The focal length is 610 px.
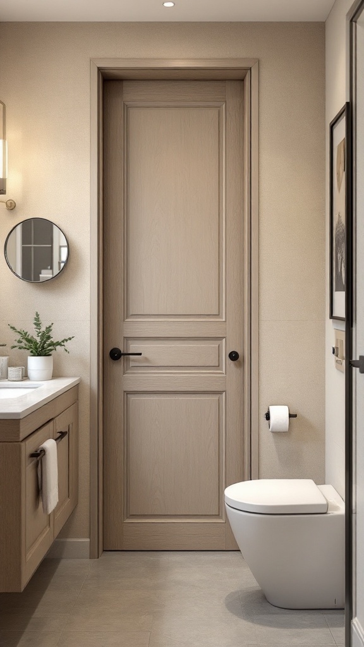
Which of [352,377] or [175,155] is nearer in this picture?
[352,377]

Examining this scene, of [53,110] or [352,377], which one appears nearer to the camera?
[352,377]

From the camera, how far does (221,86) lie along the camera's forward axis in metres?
3.07

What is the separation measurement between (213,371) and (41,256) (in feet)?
3.35

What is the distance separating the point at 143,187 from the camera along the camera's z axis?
308 cm

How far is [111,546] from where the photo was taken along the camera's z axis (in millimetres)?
3092

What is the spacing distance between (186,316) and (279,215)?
0.67 metres

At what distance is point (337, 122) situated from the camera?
8.79ft

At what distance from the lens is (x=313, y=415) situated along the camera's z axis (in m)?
2.98

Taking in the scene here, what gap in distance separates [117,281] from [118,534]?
50.4 inches

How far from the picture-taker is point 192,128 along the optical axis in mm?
3074

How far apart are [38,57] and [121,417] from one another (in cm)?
180

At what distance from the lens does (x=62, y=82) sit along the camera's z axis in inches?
116

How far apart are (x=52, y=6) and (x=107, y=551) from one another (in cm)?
262

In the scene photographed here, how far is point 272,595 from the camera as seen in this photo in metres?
2.45

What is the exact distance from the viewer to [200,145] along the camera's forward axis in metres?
3.08

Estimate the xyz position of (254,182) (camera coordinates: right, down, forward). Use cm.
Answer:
(35, -68, 295)

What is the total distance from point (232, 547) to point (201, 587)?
478 mm

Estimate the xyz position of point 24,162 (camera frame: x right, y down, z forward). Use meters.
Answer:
(-0.76, -0.78, 2.95)

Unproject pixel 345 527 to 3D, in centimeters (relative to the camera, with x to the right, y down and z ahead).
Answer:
(56, 70, 208)
